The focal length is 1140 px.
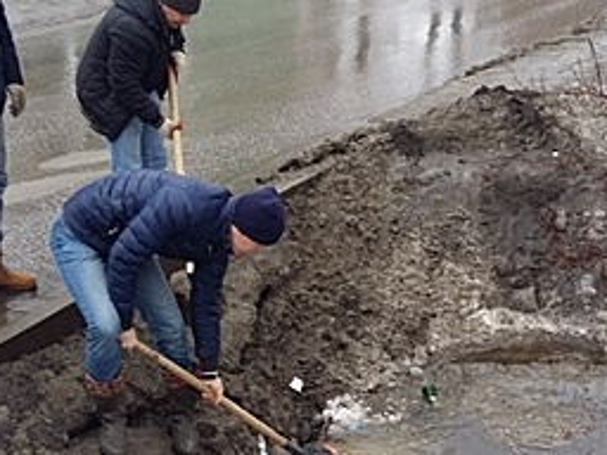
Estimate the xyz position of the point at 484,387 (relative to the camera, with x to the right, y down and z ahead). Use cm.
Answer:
(100, 88, 619)

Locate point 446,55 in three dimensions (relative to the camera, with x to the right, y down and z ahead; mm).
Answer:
(1522, -1814, 12127)

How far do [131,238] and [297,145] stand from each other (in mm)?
4229

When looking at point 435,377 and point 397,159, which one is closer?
point 435,377

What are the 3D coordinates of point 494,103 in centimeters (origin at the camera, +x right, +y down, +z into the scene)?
(143, -93, 854)

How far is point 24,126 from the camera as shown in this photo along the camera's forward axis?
30.4 feet

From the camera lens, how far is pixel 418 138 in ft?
26.8

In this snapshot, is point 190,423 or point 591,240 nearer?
point 190,423

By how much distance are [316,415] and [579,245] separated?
232cm

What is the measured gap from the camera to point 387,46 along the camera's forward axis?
1282 centimetres

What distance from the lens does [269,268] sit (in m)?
6.52

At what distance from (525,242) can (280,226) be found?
11.4ft

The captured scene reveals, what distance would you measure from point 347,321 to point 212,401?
1842 mm

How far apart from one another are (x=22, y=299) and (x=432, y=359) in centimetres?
232

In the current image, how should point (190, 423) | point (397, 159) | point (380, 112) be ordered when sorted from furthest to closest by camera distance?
point (380, 112)
point (397, 159)
point (190, 423)

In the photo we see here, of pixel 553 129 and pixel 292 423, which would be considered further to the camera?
pixel 553 129

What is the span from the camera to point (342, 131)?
29.2ft

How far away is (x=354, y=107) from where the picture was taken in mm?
9751

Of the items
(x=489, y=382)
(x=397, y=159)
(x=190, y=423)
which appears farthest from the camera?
(x=397, y=159)

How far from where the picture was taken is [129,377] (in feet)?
16.9

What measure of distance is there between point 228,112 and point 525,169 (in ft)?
9.56

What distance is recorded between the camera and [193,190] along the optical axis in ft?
14.3

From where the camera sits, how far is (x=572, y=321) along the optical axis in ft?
22.3
